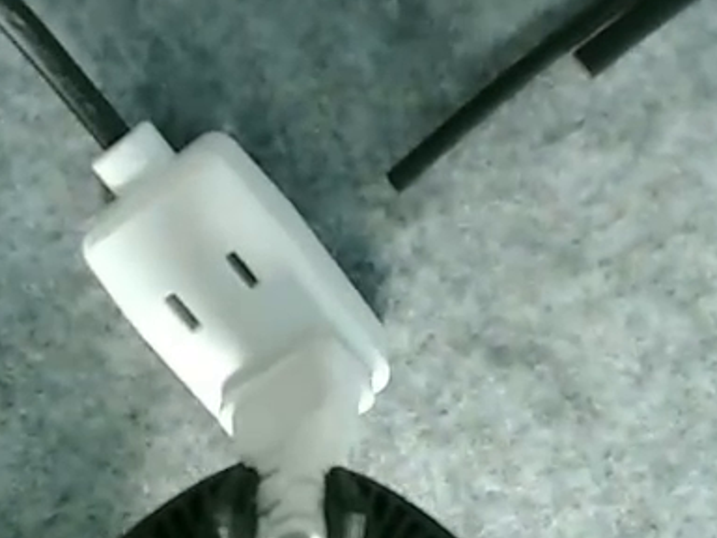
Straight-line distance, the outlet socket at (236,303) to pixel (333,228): 0.02 metres.
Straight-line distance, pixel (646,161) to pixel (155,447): 0.09 metres.
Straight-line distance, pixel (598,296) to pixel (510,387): 0.02 metres.
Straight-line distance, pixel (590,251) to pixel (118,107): 0.07 metres.
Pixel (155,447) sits 0.15 metres from the camera.
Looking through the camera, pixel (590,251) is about 0.13 metres away.
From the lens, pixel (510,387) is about 0.14 metres away.
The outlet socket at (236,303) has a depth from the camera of 0.13 metres.
